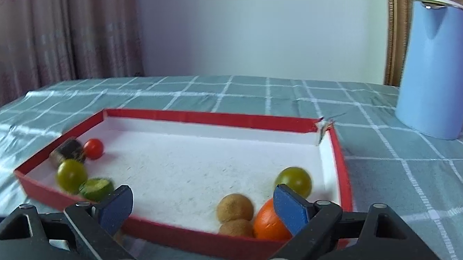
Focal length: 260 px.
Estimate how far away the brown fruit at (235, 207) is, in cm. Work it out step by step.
Actual span ≈ 2.8 cm
Opposite edges: (216, 209), (252, 206)
Apparent span = √((252 - 216)² + (209 - 206)²) = 36 px
Depth = focal length × actual span / apparent span = 260 × 2.8 / 36 = 20.2 cm
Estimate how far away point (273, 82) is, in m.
0.60
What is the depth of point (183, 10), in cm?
118.5
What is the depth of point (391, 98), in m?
0.47
